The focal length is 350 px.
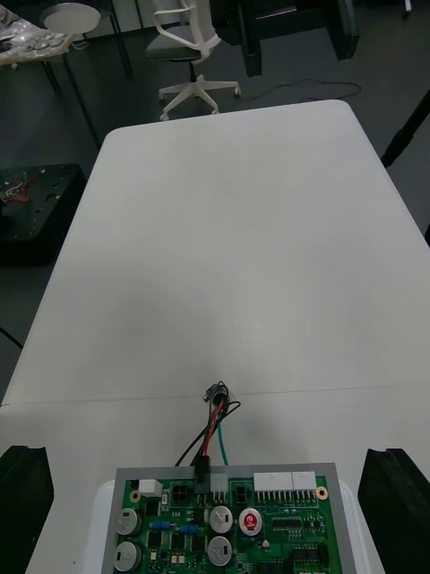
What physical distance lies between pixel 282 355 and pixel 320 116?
77.2 centimetres

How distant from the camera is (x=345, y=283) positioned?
602 mm

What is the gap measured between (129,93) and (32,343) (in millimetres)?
3256

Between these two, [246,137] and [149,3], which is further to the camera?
[149,3]

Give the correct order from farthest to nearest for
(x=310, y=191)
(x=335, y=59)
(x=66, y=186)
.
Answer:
(x=335, y=59) > (x=66, y=186) > (x=310, y=191)

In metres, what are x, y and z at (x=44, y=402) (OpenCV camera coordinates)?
(-0.257, 0.177, 0.543)

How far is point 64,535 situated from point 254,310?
0.403 metres

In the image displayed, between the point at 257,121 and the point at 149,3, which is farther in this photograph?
the point at 149,3

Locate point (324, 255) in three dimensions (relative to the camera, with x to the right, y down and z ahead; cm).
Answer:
(21.2, -6.1, 65.1)

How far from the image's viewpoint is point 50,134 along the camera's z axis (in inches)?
114.92

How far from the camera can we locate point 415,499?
3.09 inches

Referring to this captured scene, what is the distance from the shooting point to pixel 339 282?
0.605m

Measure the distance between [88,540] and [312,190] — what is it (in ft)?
2.399

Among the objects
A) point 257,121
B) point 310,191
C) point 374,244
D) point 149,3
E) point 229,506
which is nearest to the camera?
point 229,506

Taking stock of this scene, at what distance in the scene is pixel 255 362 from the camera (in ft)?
1.751

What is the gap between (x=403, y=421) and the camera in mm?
448

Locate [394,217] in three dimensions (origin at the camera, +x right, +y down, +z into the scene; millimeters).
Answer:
(363, -139, 689)

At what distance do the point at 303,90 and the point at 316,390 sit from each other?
3007mm

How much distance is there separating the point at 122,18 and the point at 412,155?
12.978ft

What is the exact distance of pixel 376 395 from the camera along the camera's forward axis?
47.5 centimetres

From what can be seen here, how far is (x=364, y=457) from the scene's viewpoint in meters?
0.429

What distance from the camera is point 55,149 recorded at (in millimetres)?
2729

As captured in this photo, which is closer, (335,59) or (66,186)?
(66,186)
